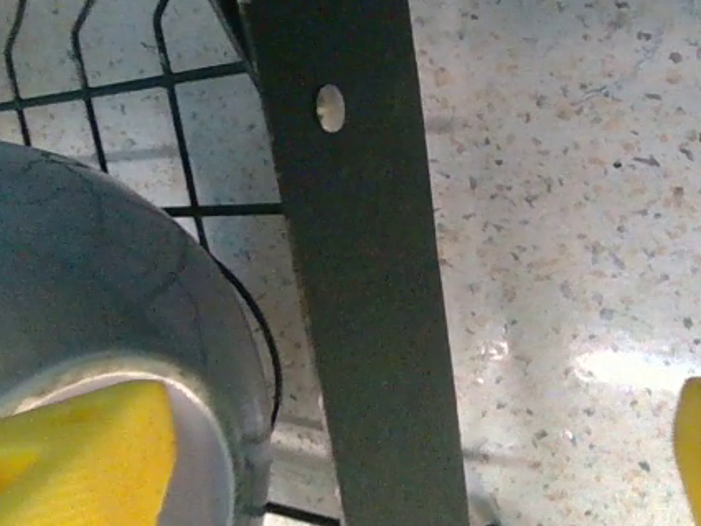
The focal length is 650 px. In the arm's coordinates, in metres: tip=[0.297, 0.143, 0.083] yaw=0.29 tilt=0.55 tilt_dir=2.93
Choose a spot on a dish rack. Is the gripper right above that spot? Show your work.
Dish rack: at (390, 525)
Where the gripper would land: (561, 262)
Offset right in the image: about -0.015 m
Offset up in the image: about -0.035 m
Image right, in the arm's axes = (cos(yaw), sin(yaw)) = (cos(0.29), sin(0.29)) = (0.958, 0.286)
Image up, in the arm's axes = (-sin(yaw), cos(yaw)) = (-0.286, 0.958)
Move = offset right * image right + offset up * image up = -0.015 * (0.958, 0.286) + (-0.035) * (-0.286, 0.958) = (-0.004, -0.038) m
Target = tip + move = (0.297, 0.143) + (-0.004, -0.038) = (0.293, 0.105) m
Distance to move = sqrt((-0.004)^2 + (-0.038)^2) = 0.038 m
Lined up (within 0.02 m)? 0.038 >= 0.02, so no
